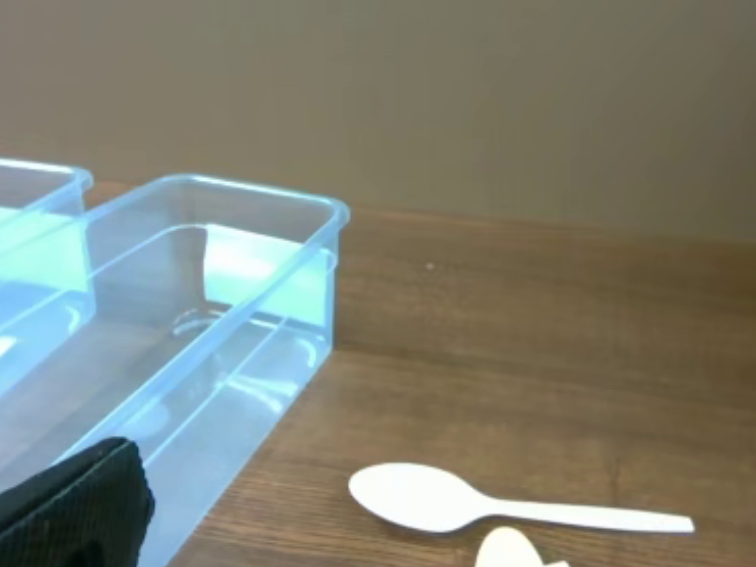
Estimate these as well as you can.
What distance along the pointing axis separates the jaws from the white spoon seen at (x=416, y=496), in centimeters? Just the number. 15.9
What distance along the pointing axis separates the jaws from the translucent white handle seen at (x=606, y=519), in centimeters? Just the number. 16.4
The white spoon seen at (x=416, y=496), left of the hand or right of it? left
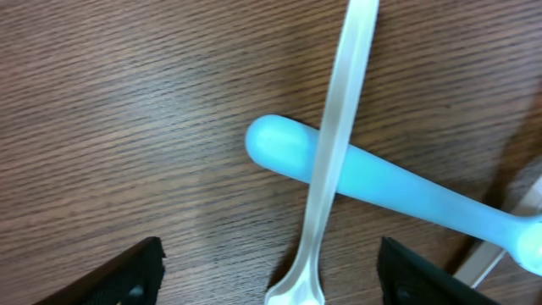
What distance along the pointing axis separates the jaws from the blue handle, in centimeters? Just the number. 1.9
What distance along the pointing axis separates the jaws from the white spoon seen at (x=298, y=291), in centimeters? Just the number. 1.0
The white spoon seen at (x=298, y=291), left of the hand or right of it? right
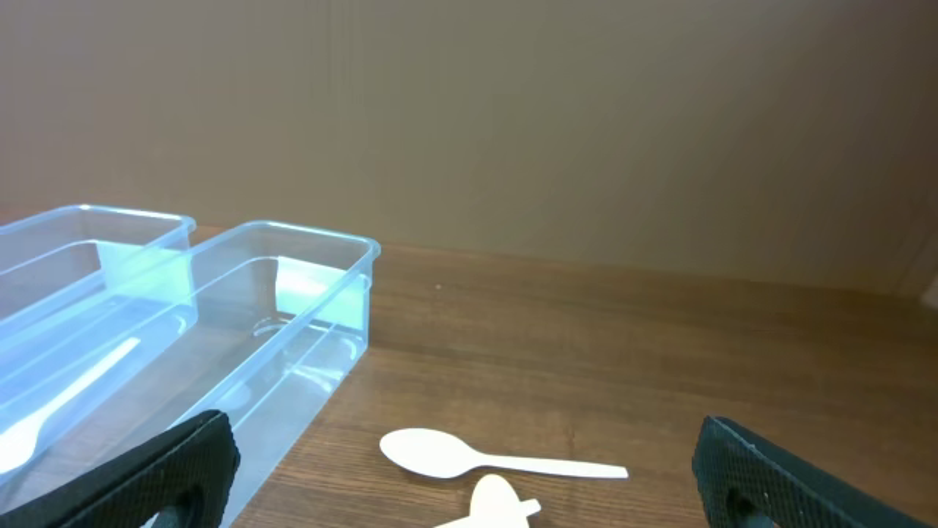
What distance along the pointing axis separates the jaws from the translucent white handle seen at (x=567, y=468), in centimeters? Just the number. 16.4
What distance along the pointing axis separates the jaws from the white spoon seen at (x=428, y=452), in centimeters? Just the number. 15.9
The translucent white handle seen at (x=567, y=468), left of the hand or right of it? right
